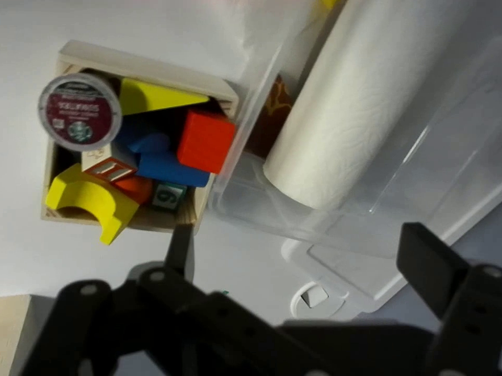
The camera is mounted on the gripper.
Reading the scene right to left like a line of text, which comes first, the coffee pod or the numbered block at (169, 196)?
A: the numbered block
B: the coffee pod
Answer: A
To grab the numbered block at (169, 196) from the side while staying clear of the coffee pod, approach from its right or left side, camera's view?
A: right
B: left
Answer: A
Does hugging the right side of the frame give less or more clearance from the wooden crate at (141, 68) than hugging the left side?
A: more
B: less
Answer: A
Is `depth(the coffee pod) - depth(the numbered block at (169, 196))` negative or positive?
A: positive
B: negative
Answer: B
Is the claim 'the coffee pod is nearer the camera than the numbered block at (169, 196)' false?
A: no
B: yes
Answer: A
